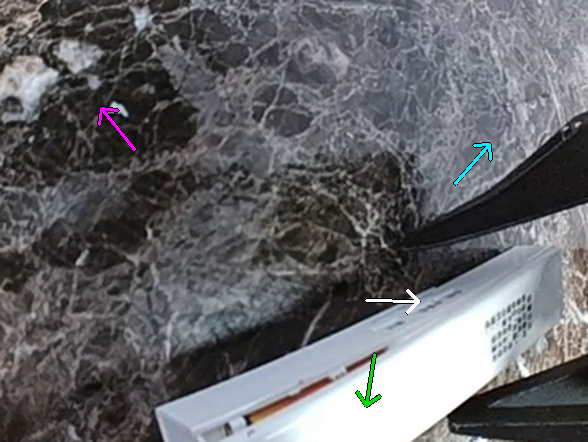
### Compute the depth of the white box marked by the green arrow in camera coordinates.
Approx. 0.122 m

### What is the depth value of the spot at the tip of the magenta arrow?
Approx. 0.120 m

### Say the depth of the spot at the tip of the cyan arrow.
Approx. 0.210 m

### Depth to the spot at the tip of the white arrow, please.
Approx. 0.164 m

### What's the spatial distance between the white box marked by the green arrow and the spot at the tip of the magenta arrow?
Approx. 0.092 m

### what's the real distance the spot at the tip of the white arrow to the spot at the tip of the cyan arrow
Approx. 0.082 m

